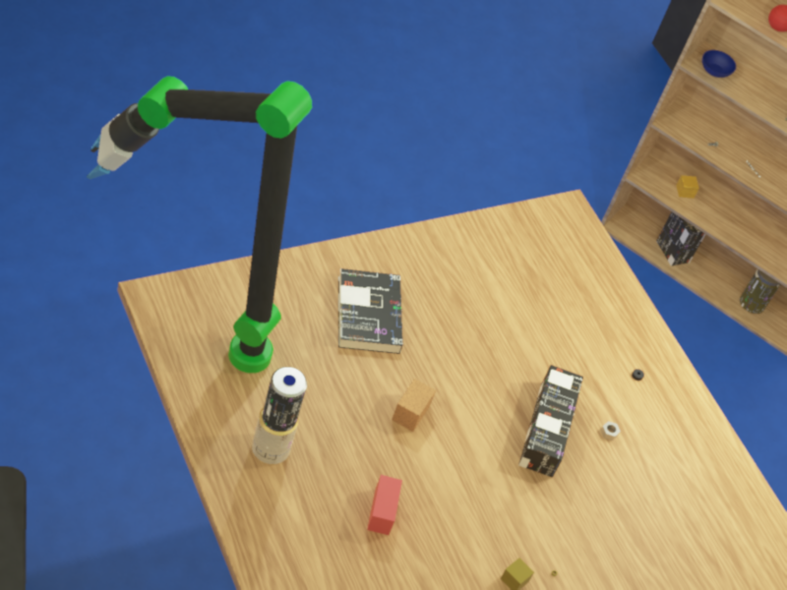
Q: How much distance separates the camera from the spot at (350, 292)?
A: 306 cm
Q: How far back from the lens is the spot at (385, 527)?
A: 273 cm
Q: For this image, is the camera closer to the spot at (746, 434) or not, when compared with the block at (385, 504)? True or false?
A: false
Q: How much distance separates the camera from the box at (551, 421)?
A: 291 cm
Q: What's the z-distance of the spot at (541, 470) from the camera?
A: 290 cm
Q: How far is the spot at (309, 491) from where the picture was taken?
A: 277 cm
Q: Compute the depth of the spot at (301, 265) in camera coordinates.
A: 311 cm
Q: How far are the block at (385, 504) and the spot at (397, 418) from each other?
A: 23 cm
